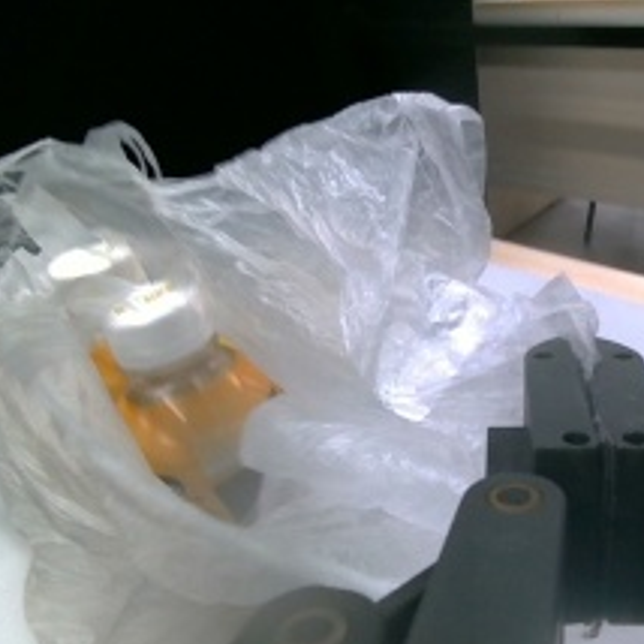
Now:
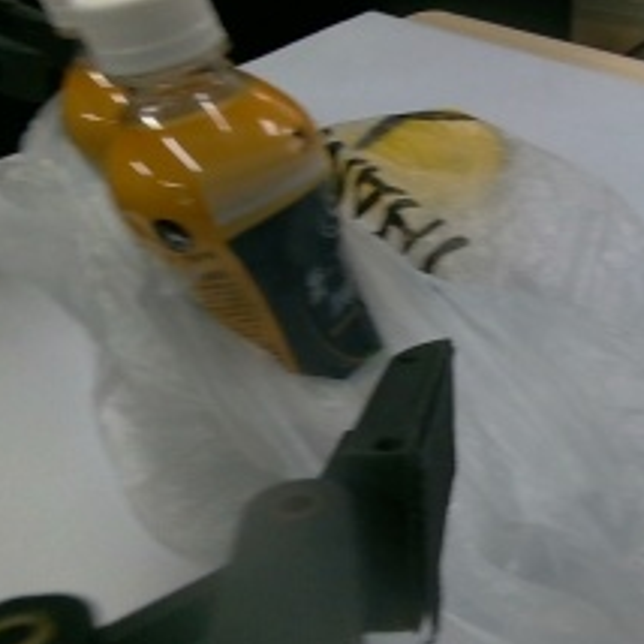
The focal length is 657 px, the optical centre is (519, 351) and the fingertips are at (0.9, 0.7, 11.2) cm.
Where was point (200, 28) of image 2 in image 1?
[199, 330]
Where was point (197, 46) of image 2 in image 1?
[196, 341]
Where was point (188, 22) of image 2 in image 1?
[191, 327]
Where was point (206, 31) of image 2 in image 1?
[203, 331]
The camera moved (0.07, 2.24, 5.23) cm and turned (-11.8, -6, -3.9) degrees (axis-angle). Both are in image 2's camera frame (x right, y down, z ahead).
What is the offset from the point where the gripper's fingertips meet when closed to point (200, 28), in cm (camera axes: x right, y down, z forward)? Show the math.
Match in image 1: (199, 330)
Lens distortion: small
Without the rotation = (199, 330) rotated by (11.8, 6, 3.9) degrees = (279, 176)
Disparity in y = 176 - 28 = 148 px
Pixels from centre = 176 - 351 = -175 px
Depth = (focal length · move down - pixels from centre · move ahead) / disparity = (657 · 2.24 - (-175) · 5.23) / 148 = (1471.68 - (-915.25)) / 148 = 2386.93 / 148 = 16.1 cm
Right of the camera = (x - centre x) · depth / focal length = (200 - 519) · 16.1 / 657 = -7.8 cm
Down from the camera = (y - centre y) · depth / focal length = (28 - 351) · 16.1 / 657 = -7.9 cm
From the fingertips = (right, down, depth) - fingertips = (-7.8, -7.9, 16.1) - (0.9, 0.7, 11.2) = (-8.7, -8.6, 4.9) cm
Is that point where the fingertips would close? no
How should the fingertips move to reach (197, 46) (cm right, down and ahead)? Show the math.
Match in image 1: (196, 341)
Lens distortion: small
Without the rotation = (196, 341) rotated by (11.8, 6, 3.9) degrees = (276, 187)
Disparity in y = 187 - 46 = 141 px
Pixels from centre = 187 - 351 = -164 px
Depth = (focal length · move down - pixels from centre · move ahead) / disparity = (657 · 2.24 - (-164) · 5.23) / 141 = (1471.68 - (-857.72)) / 141 = 2329.4 / 141 = 16.5 cm
Right of the camera = (x - centre x) · depth / focal length = (197 - 519) · 16.5 / 657 = -8.1 cm
Down from the camera = (y - centre y) · depth / focal length = (46 - 351) · 16.5 / 657 = -7.7 cm
From the fingertips = (right, down, depth) - fingertips = (-8.1, -7.7, 16.5) - (0.9, 0.7, 11.2) = (-9.0, -8.4, 5.3) cm
Is that point where the fingertips would close? no
